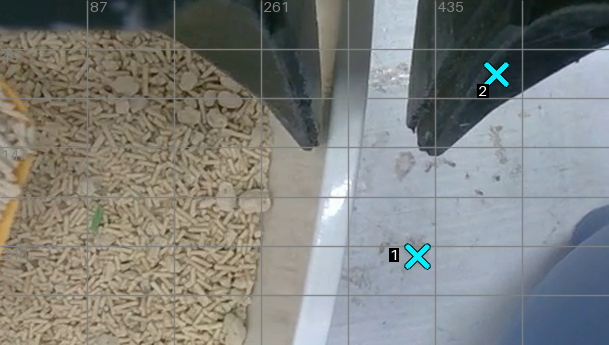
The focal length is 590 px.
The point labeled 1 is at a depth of 22.5 cm.
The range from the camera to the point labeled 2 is 9.2 cm.
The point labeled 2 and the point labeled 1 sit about 14.2 cm from each other.
